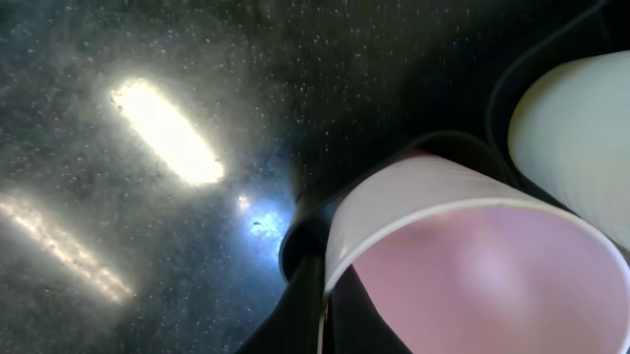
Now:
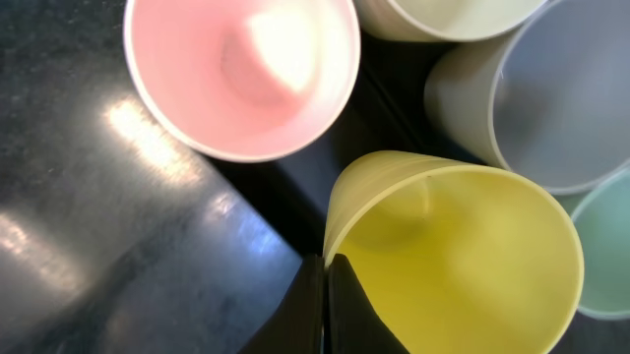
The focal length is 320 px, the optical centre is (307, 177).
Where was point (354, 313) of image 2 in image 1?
on the gripper
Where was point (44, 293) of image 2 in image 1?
out of view
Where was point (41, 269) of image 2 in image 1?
out of view
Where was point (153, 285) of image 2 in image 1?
out of view
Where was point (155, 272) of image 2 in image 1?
out of view
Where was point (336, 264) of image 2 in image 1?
on the gripper
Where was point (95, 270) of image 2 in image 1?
out of view
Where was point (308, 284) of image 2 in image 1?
on the gripper
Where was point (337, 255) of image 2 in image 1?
on the gripper
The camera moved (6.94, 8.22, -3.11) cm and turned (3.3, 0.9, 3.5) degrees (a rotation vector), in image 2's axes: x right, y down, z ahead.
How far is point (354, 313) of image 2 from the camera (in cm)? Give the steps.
Same point in image 1: it moves with the camera, so can't triangulate
Depth ≈ 6.9 cm
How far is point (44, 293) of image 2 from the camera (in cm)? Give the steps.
Same point in image 1: out of view, so can't triangulate
Depth ≈ 20.4 cm
